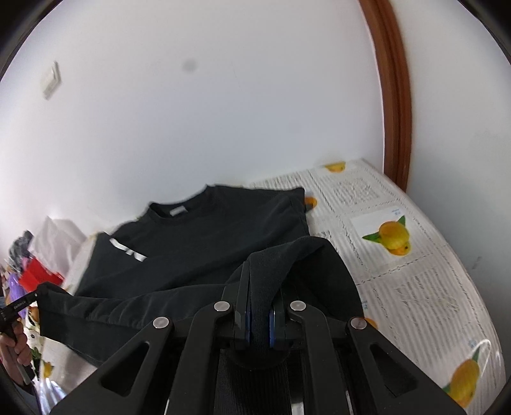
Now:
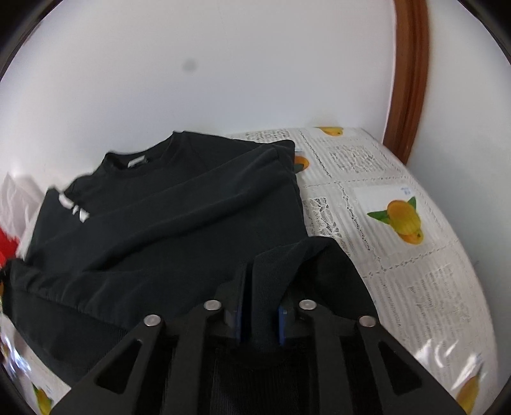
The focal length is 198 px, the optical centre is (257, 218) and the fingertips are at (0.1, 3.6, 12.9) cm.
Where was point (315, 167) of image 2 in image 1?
[322, 204]
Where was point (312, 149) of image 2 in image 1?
[319, 188]
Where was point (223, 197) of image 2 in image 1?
[253, 239]
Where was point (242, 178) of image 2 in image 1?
[266, 224]
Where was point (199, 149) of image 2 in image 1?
[230, 200]
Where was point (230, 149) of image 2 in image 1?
[255, 200]
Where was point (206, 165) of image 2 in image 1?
[237, 214]
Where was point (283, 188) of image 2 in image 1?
[295, 229]
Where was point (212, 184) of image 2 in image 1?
[244, 230]
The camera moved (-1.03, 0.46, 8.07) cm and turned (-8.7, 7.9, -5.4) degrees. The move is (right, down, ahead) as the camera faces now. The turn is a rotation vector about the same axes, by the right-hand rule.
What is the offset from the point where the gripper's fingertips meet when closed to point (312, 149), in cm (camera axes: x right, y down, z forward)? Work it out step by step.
In image 1: (319, 188)
Lens distortion: too large to triangulate
Estimated depth ≈ 29.7 cm
Right of the camera ≈ 8.8 cm
Down from the camera ≈ -11.1 cm
Offset = (right, down, depth) - fingertips = (8.8, -11.1, 29.7) - (0.1, 3.6, 12.9) = (8.7, -14.7, 16.8) cm
Would the fingertips close on that exact spot? no
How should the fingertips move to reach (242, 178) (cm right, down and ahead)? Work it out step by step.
In image 1: (266, 224)
Lens distortion: small
With the camera's turn undone = (266, 224) rotated by (8.7, -7.9, 5.4) degrees = (239, 193)
Shift in y = 193 - 178 = 15 px
Pixels from centre = 193 - 218 = -25 px
Depth = (focal length * move down - pixels from centre * move ahead) / shift = (198 * 0.46 - (-25) * 8.07) / 15 = (91.08 - (-201.75)) / 15 = 292.83 / 15 = 19.5 cm
Right of the camera = (x - centre x) * depth / focal length = (242 - 257) * 19.5 / 198 = -1.5 cm
Down from the camera = (y - centre y) * depth / focal length = (178 - 218) * 19.5 / 198 = -3.9 cm
Offset = (right, down, depth) - fingertips = (-1.5, -3.9, 19.5) - (0.1, 3.6, 12.9) = (-1.6, -7.5, 6.6) cm
Would the fingertips close on that exact spot? no
